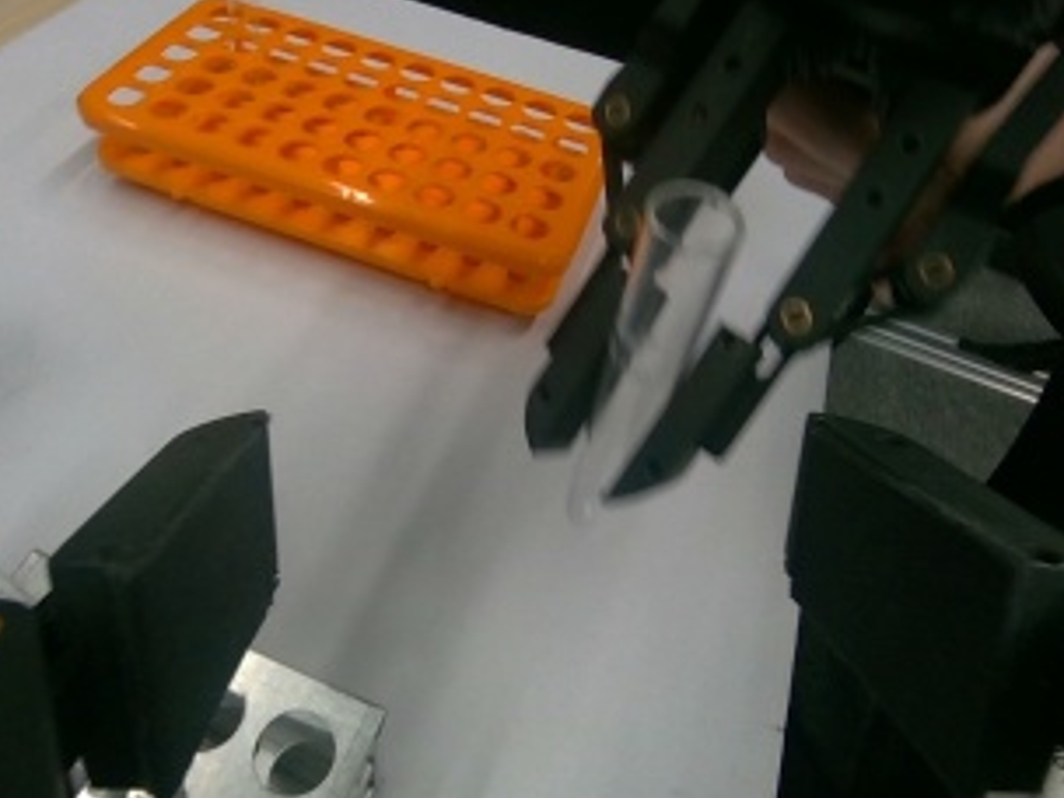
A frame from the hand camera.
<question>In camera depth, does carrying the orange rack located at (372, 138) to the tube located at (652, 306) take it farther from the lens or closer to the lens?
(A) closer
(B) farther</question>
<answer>(A) closer</answer>
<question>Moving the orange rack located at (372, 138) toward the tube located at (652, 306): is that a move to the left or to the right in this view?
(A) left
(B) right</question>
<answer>(B) right</answer>
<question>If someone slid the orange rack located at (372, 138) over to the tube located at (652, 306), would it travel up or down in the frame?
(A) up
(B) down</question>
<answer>(B) down</answer>
